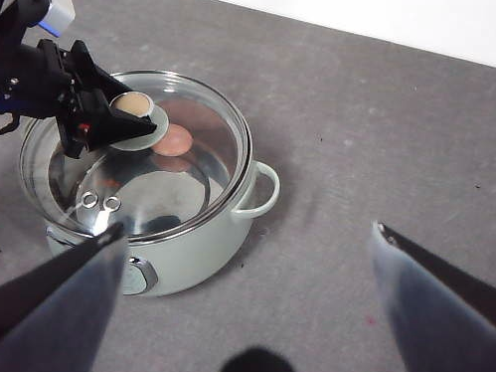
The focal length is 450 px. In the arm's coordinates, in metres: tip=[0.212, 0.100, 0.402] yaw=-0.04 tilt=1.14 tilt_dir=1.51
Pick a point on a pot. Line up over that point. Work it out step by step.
Pot: at (214, 239)
Going straight down, the gripper lands: below the picture
Error right in the picture ~ -0.020 m
Error up in the picture ~ 0.173 m
Picture right, in the arm's axes = (cos(yaw), sin(yaw)) = (cos(-0.04), sin(-0.04)) = (0.999, -0.040)
Picture up, in the arm's axes = (-sin(yaw), cos(yaw)) = (0.040, 0.999)
Move = error right * picture right + error up * picture up = -0.020 * (0.999, -0.040) + 0.173 * (0.040, 0.999) = (-0.013, 0.174) m
New position = tip + move = (0.212, 0.100) + (-0.013, 0.174) = (0.199, 0.274) m
Length of the move = sqrt((-0.013)**2 + 0.174**2) = 0.174 m
Lined up before the move (within 0.02 m)? 0.174 >= 0.02, so no
